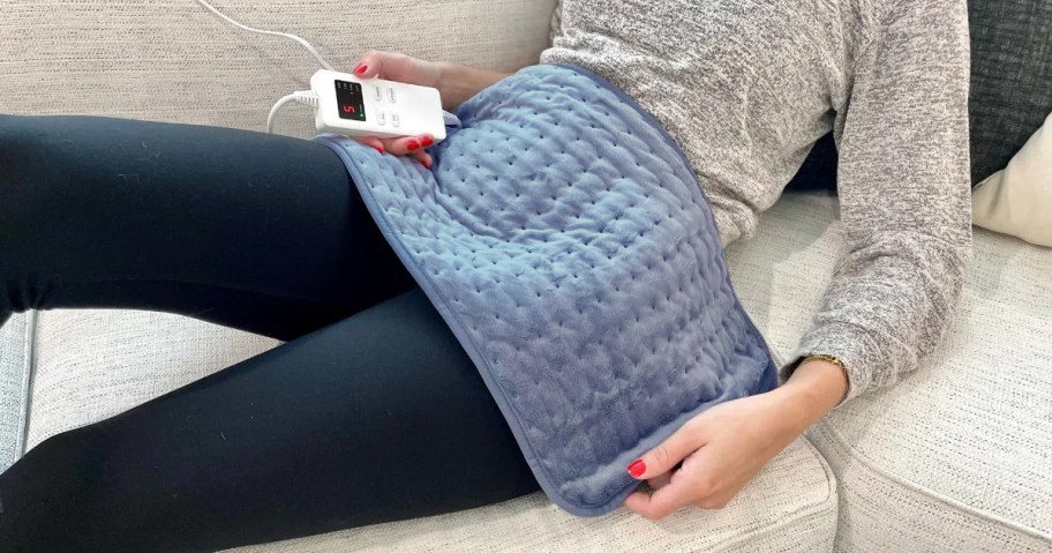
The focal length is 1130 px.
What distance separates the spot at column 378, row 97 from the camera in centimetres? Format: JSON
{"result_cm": 110.1}
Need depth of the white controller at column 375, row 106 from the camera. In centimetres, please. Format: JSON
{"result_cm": 109.2}
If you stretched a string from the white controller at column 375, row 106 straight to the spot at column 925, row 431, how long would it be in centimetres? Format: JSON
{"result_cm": 60.2}
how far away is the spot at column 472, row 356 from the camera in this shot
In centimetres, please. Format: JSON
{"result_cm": 93.2}
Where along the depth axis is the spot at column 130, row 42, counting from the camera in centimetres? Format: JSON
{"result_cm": 112.9}
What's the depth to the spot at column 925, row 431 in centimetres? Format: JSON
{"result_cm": 104.3}
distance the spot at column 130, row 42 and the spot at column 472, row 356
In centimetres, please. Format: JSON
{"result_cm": 50.2}
